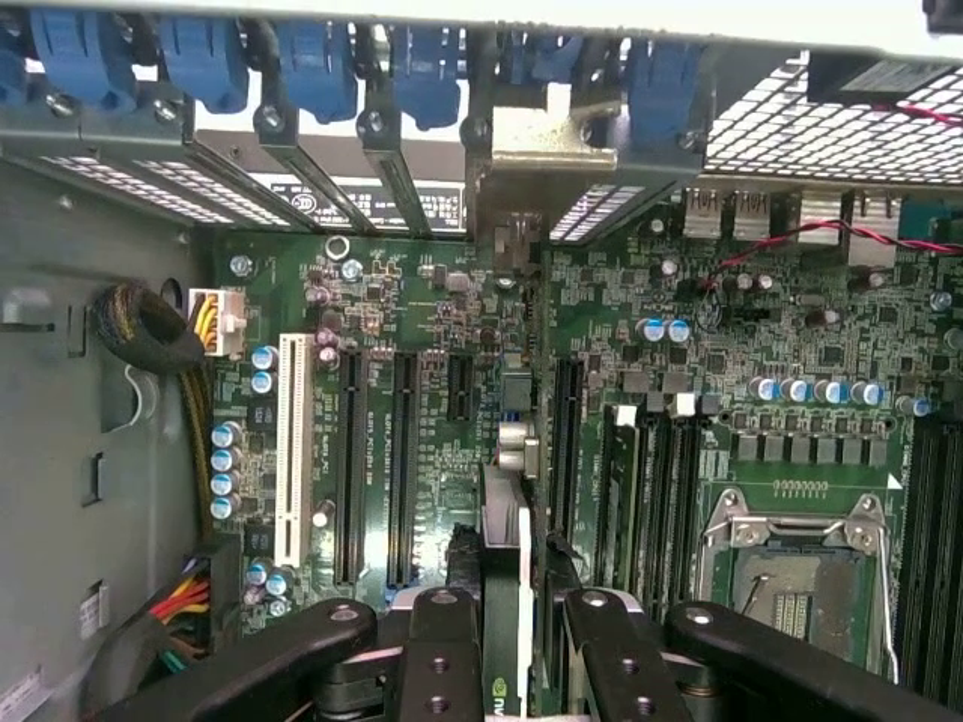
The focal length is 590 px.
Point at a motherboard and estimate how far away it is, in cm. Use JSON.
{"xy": [703, 420], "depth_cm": 21.5}
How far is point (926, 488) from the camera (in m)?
0.232
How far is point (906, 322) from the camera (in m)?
0.230
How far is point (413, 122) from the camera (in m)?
0.114
